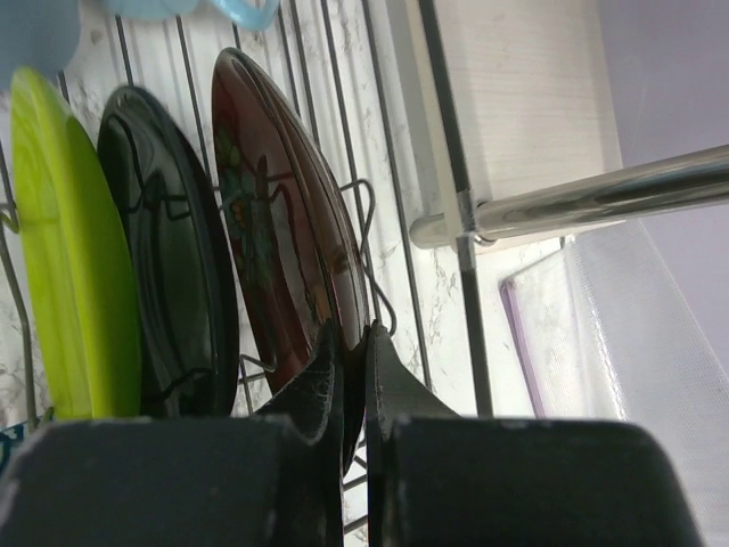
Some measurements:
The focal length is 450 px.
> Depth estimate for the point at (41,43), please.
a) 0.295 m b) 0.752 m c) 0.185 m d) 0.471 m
c
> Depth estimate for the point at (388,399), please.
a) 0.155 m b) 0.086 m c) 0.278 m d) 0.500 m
b
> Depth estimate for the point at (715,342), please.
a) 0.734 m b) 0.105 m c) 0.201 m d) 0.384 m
d
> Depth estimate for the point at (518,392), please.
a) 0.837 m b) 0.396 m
b
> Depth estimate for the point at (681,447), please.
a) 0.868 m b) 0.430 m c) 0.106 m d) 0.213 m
b
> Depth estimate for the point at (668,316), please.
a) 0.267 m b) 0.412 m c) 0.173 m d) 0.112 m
b
